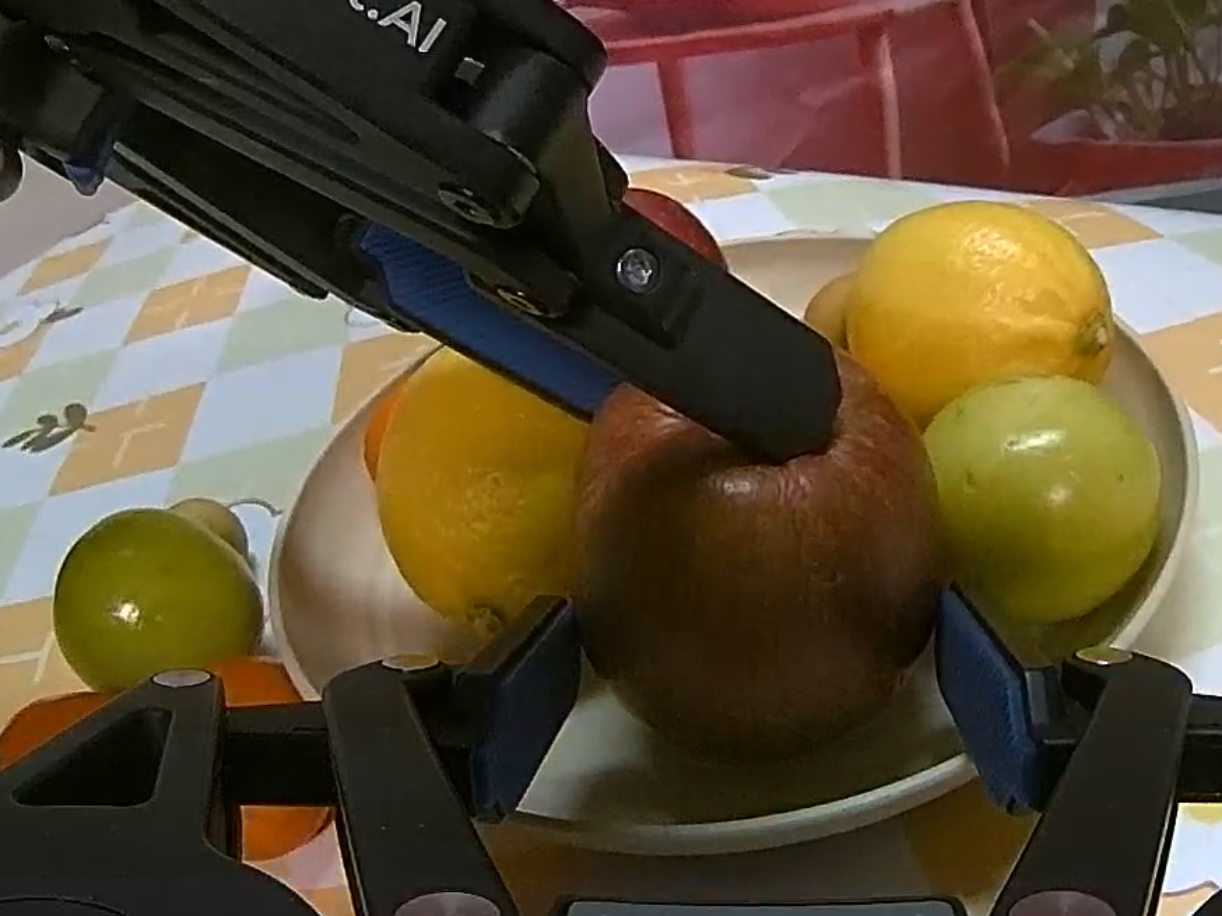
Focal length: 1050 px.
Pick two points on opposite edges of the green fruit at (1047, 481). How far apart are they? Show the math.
Actual span: about 4.4 cm
Edge pixels: (1026, 378), (1076, 618)
Span in the image = sqrt((1076 - 1026)^2 + (618 - 378)^2) = 245 px
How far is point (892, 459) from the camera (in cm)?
13.5
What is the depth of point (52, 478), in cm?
29.4
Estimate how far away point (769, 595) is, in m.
0.125
